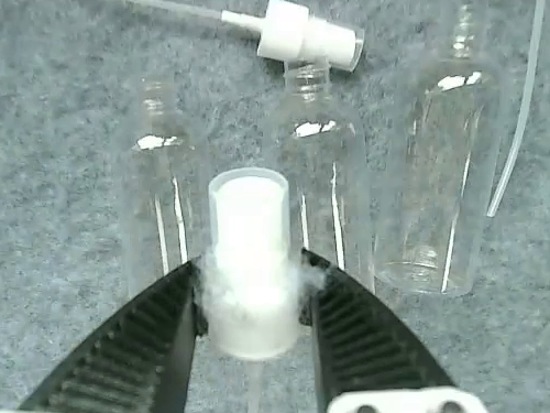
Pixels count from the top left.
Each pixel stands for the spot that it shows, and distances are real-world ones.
The segment joining the spot at pixel (301, 63) and the spot at pixel (94, 203) has a length of 0.116 meters.
The camera depth at the spot at pixel (29, 175) is 0.229 meters.
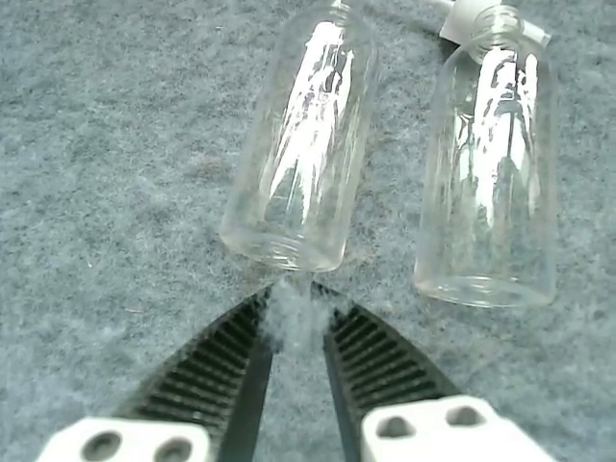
The segment joining the spot at pixel (335, 30) and the spot at pixel (525, 235) has a length of 0.097 meters.
The camera depth at the spot at pixel (142, 15) is 0.207 meters.
